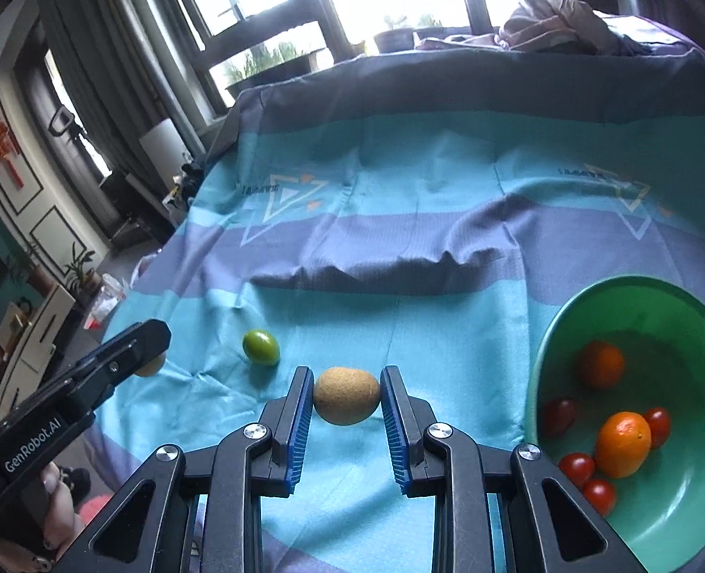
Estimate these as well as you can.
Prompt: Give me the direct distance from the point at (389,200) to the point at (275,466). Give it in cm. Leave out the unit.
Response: 40.7

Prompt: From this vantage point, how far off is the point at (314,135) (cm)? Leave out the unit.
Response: 55.1

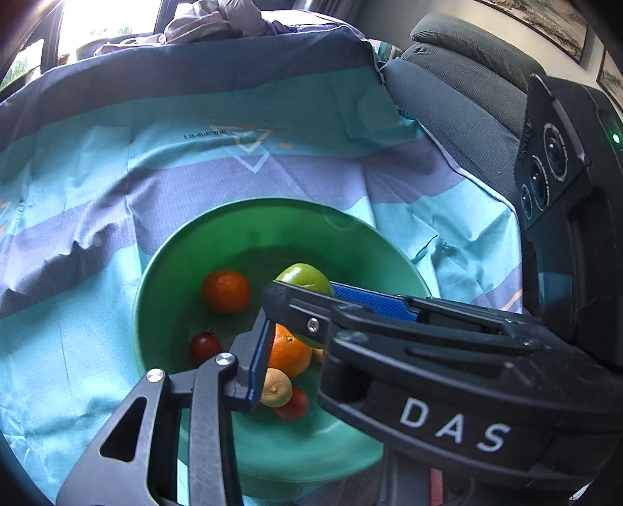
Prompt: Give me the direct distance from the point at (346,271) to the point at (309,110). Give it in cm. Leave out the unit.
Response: 44.0

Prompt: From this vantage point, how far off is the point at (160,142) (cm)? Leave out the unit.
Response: 33.1

